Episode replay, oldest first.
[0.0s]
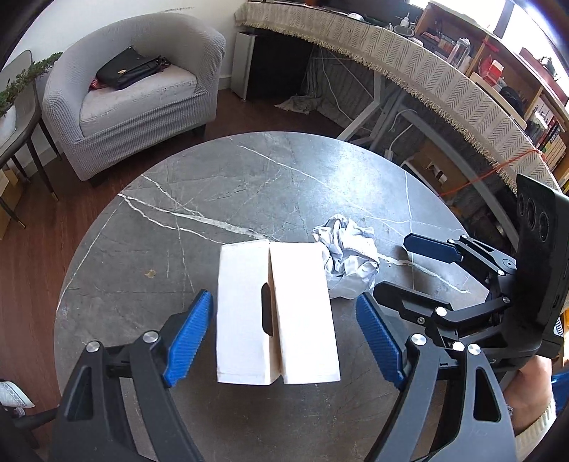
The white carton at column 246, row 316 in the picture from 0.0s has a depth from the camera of 9.7 cm.
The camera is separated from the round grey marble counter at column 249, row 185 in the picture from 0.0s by 19.0 cm.
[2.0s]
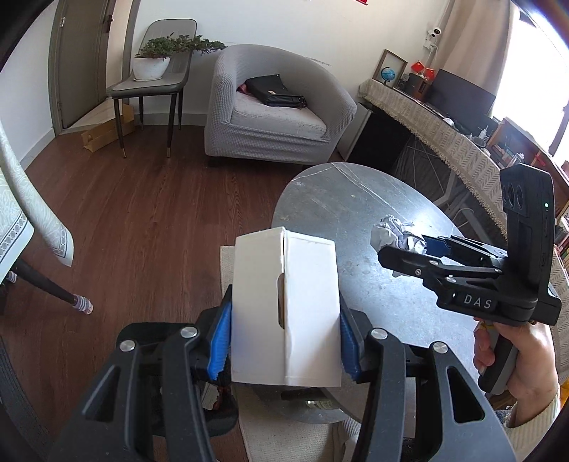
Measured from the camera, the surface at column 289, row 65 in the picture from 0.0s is 112.4 cm away.
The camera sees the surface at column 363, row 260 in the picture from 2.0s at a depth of 24.4 cm.
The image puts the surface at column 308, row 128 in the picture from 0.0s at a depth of 118.3 cm.
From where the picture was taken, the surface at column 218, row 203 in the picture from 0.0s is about 17.3 cm away.
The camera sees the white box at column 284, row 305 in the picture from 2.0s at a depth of 9.2 cm.
